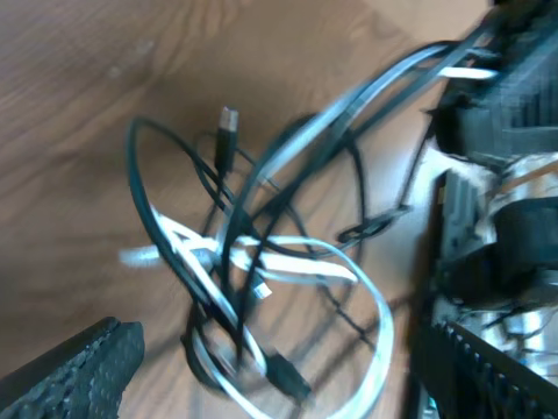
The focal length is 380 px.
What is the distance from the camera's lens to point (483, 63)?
0.399ft

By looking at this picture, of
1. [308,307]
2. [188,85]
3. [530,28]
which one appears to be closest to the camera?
[530,28]

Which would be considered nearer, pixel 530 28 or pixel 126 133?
pixel 530 28

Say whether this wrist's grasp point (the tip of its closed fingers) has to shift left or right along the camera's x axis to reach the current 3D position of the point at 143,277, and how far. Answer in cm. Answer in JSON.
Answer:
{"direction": "left", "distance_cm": 11.4}

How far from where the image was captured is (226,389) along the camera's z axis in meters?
0.30

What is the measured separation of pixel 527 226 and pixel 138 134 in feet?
1.24

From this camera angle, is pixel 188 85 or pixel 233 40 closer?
pixel 188 85

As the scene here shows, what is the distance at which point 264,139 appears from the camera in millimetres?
459

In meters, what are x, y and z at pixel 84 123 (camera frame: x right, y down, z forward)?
(-0.189, -0.083, 0.366)

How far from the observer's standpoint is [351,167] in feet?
1.65

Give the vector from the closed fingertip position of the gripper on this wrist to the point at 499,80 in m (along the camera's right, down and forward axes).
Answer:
(0.068, -0.073, 0.019)

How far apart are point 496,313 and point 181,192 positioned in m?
0.36

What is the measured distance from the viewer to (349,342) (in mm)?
369

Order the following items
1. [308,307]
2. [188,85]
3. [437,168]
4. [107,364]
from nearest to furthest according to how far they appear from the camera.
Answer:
[107,364], [308,307], [188,85], [437,168]

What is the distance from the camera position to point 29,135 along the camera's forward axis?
0.34 m

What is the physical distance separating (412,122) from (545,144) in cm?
53.2

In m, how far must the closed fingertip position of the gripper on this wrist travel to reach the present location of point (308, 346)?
0.27

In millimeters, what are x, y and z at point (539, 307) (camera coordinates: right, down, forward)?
(244, 92, 348)

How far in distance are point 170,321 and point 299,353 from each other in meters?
0.12

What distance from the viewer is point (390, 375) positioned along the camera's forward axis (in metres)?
0.37

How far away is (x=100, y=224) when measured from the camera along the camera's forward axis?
1.067ft

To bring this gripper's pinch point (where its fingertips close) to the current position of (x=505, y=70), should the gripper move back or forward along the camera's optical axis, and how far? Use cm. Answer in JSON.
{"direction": "forward", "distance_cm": 1.9}

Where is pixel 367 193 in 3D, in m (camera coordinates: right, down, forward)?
(0.115, -0.020, 0.489)

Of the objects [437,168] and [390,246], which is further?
[437,168]

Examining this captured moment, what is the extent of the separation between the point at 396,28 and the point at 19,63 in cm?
69.2

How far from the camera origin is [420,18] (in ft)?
2.53

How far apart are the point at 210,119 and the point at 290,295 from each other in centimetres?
21.9
